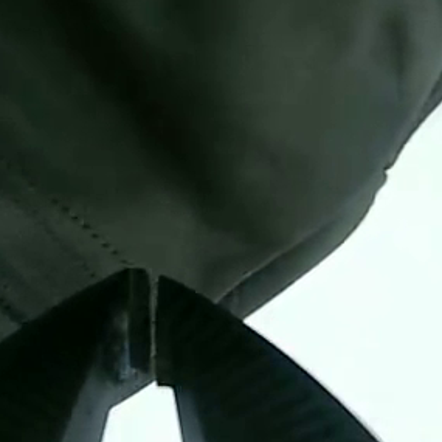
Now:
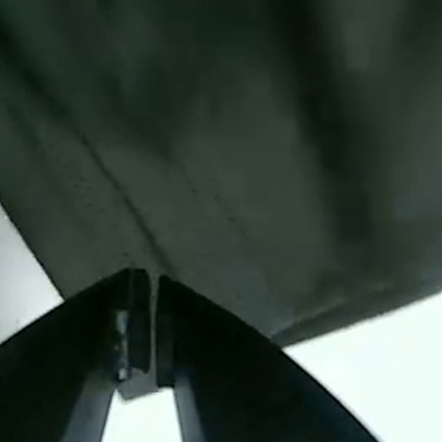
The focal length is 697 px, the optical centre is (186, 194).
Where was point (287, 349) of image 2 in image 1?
hidden
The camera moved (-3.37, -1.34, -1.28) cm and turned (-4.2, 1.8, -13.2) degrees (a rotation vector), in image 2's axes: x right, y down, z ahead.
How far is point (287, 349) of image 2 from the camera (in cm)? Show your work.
Same point in image 1: hidden, so can't triangulate
Depth by eye ~ 17.0 cm
